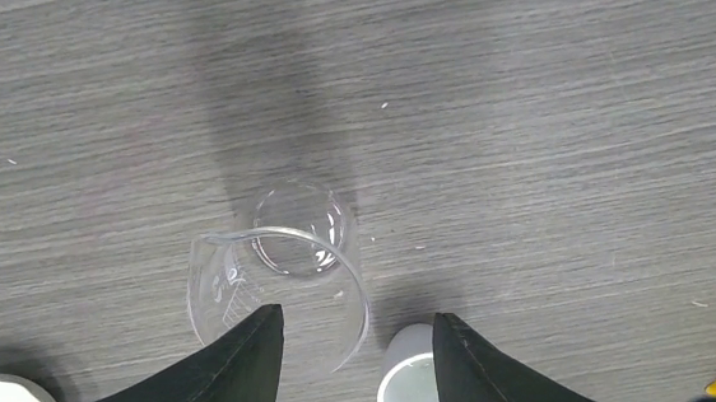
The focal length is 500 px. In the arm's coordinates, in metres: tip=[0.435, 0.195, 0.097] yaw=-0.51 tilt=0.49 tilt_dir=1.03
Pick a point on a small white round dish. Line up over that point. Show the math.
Small white round dish: at (410, 396)
Spot straight below the gripper: (356, 235)
Gap right in the image: about 0.025 m
Gap up in the image: about -0.070 m
Image right, in the arm's axes = (cos(yaw), sin(yaw)) = (cos(-0.51), sin(-0.51)) = (0.873, -0.488)
Image up, in the arm's axes = (-sin(yaw), cos(yaw)) = (0.488, 0.873)
Move = gap right * image right + gap up * image up = 0.025 * (0.873, -0.488) + (-0.070) * (0.488, 0.873) = (-0.012, -0.073) m
Target = tip + move = (0.435, 0.195) + (-0.012, -0.073) = (0.423, 0.122) m
Distance to move = sqrt((-0.012)^2 + (-0.073)^2) = 0.074 m
Lined up already (within 0.02 m)? 0.074 >= 0.02, so no
